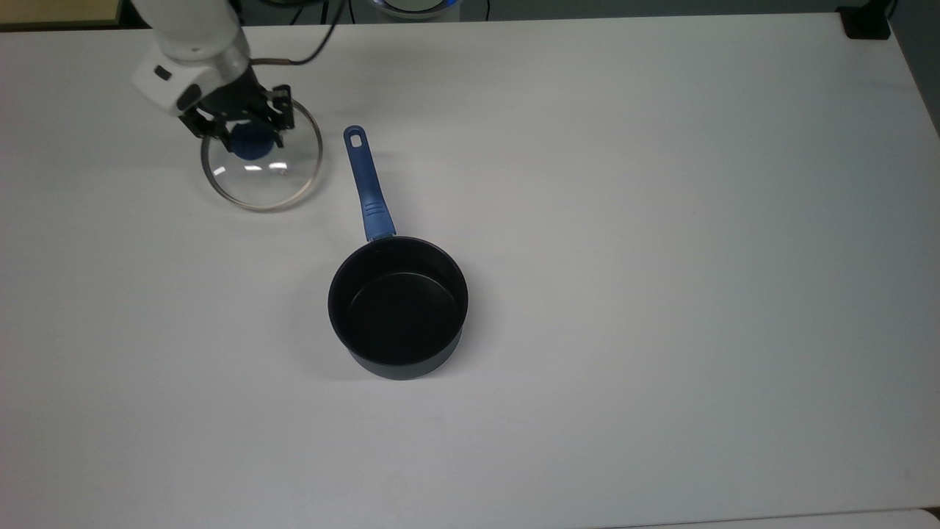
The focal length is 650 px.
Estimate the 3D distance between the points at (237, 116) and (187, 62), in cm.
14.7
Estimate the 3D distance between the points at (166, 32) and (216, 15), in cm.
5.1
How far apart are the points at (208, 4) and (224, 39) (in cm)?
5.0
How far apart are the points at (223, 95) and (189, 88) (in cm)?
5.9
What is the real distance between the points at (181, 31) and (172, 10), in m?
0.027
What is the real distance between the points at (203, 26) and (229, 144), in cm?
25.5
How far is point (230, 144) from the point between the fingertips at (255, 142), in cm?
3.2
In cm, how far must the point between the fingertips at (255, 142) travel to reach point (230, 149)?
3.4
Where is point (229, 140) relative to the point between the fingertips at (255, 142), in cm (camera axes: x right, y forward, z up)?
-2.8, -2.0, -0.1
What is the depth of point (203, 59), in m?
0.682
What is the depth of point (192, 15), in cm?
62.8
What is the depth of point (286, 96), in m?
0.816
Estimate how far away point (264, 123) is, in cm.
84.0
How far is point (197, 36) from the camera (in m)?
0.656
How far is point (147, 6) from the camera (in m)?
0.613
